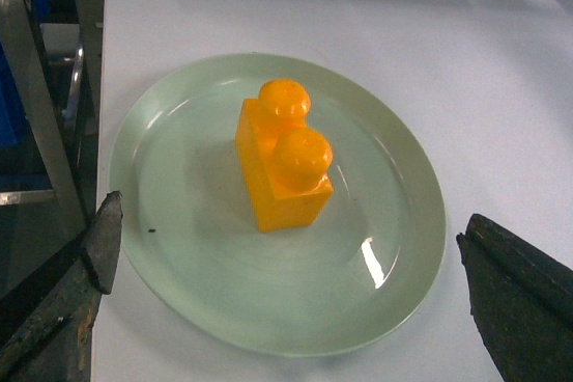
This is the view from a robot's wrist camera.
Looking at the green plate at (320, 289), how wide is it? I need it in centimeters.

17.9 centimeters

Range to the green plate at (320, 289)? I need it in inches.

8.2 inches

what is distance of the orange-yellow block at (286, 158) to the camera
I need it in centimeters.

18.8 centimeters

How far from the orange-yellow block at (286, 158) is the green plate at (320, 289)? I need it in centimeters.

7.2 centimeters

